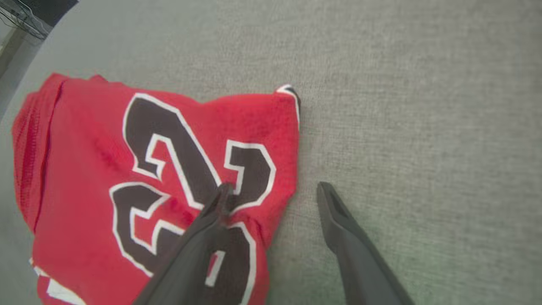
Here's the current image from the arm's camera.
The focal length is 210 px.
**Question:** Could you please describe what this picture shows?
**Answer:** A red piece of clothing with black and white lettering or numbers lies crumpled on a grey surface, with two dark gripper fingers in front of it.

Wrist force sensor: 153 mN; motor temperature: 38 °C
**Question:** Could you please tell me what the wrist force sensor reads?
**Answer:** The wrist force sensor reads 153 mN.

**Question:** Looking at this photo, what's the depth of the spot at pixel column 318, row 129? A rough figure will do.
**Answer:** 11 centimeters

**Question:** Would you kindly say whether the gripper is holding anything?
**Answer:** The gripper's fingers are apart and don't appear to be holding anything, though one is in front of the red fabric and may be touching it.

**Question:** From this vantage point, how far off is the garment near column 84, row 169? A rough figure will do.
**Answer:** 13 centimeters

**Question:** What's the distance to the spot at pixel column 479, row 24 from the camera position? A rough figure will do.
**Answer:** 10 centimeters

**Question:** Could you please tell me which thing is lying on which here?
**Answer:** Red garment on a grey surface

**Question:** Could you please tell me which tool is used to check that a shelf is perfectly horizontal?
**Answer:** A spirit level

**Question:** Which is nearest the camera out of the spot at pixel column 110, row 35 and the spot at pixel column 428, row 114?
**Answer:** the spot at pixel column 428, row 114

